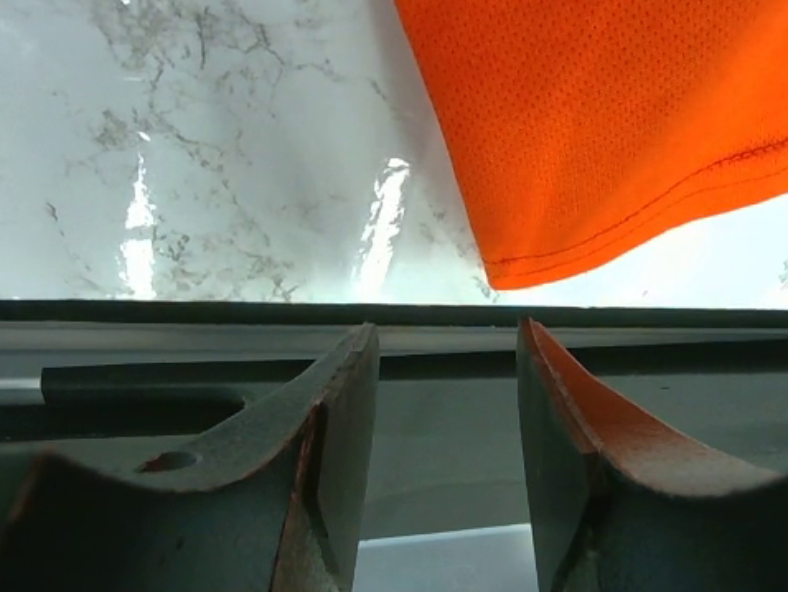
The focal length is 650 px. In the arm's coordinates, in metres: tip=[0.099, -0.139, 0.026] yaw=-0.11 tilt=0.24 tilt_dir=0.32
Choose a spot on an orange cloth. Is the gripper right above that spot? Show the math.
Orange cloth: at (658, 43)
Where the gripper would land: (423, 269)
Offset right in the picture ~ 0.043 m
Offset up in the picture ~ 0.064 m
Picture right, in the arm's axes = (cos(yaw), sin(yaw)) = (cos(-0.11), sin(-0.11)) = (0.994, -0.110)
Picture up, in the arm's axes = (-sin(yaw), cos(yaw)) = (0.110, 0.994)
Move = offset right * picture right + offset up * picture up = 0.043 * (0.994, -0.110) + 0.064 * (0.110, 0.994) = (0.050, 0.059) m
Goal = tip + move = (0.099, -0.139) + (0.050, 0.059) = (0.149, -0.080) m
Distance to move = sqrt(0.050**2 + 0.059**2) = 0.077 m
Lined up (within 0.02 m)? 0.077 >= 0.02, so no
